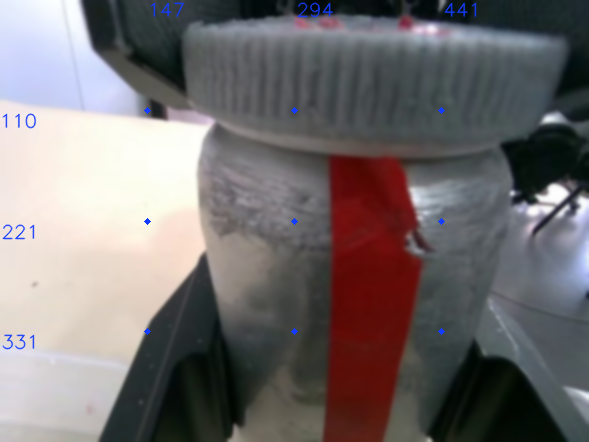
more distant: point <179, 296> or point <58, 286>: point <58, 286>
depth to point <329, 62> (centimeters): 4.7
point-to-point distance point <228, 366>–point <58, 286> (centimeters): 28.5
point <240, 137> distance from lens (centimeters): 5.6
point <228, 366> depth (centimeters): 6.5
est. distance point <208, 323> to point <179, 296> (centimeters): 1.0
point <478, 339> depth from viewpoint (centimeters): 6.0
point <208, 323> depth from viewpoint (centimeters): 6.1
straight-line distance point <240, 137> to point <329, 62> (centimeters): 1.8
